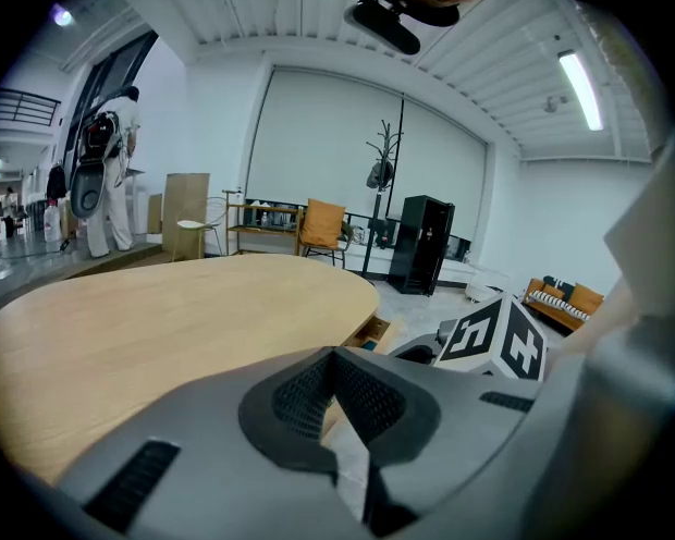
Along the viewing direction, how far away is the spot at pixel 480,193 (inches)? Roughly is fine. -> 85 in
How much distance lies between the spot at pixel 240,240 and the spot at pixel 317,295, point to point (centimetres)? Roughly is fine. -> 169 cm
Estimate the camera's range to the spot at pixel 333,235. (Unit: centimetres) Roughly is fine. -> 159 cm
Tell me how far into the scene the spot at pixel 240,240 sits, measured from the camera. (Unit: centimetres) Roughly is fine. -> 165 cm
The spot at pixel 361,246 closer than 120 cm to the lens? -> nope
